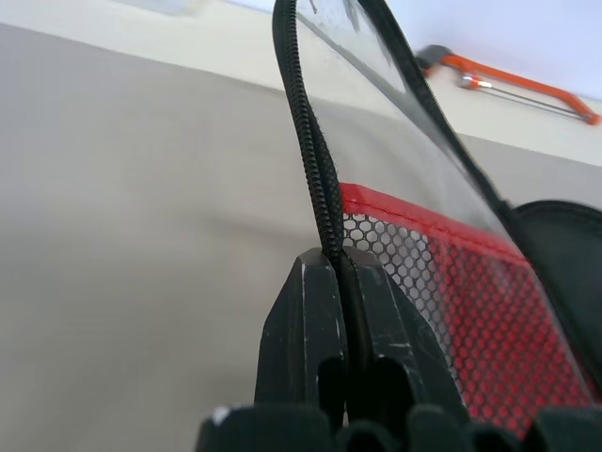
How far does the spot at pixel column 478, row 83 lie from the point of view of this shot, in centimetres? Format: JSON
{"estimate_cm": 52.8}

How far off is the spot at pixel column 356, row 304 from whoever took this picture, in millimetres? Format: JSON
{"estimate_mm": 69}

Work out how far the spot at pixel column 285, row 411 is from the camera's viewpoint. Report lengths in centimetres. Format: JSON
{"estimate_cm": 5.3}

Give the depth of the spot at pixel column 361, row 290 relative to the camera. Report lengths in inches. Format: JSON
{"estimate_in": 2.8}

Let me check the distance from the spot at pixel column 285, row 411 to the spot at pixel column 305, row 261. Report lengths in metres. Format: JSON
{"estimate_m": 0.032}

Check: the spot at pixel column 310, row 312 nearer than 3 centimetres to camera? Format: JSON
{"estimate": false}

